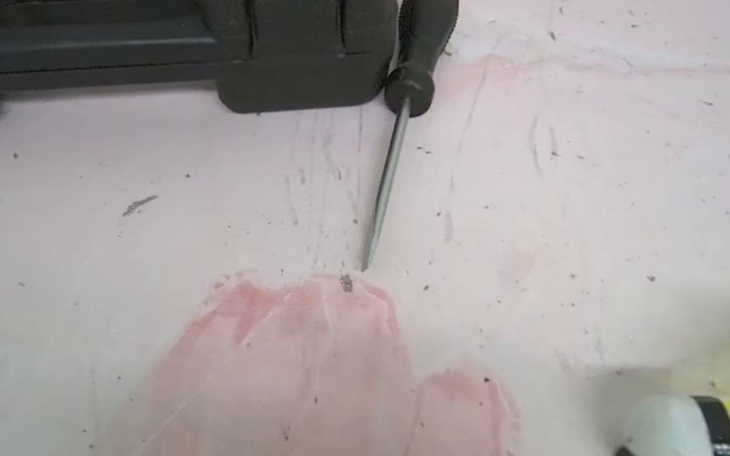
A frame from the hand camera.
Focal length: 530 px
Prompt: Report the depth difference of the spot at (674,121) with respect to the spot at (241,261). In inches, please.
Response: 1.9 in

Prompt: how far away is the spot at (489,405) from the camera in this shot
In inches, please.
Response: 6.5 in

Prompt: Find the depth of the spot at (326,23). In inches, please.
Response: 7.4 in

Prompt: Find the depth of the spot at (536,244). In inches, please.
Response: 7.8 in

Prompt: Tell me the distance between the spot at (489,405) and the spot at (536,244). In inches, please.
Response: 2.4 in

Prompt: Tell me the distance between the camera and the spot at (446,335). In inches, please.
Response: 7.0 in

